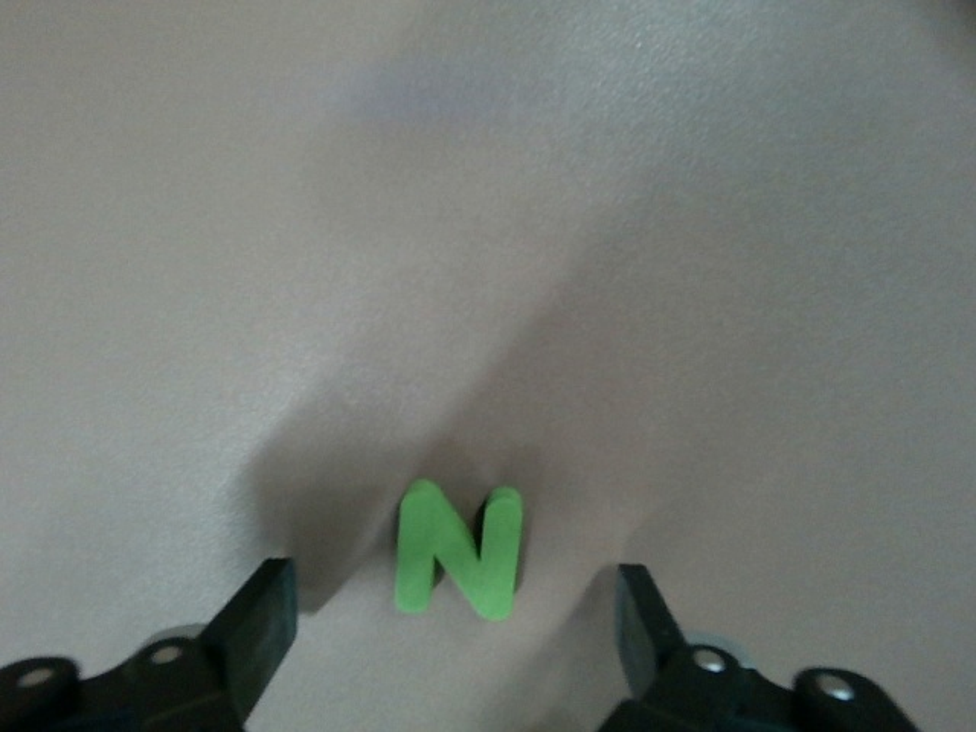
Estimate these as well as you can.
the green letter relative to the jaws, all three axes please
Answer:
0.1 in left, 1.0 in up, 0.7 in back
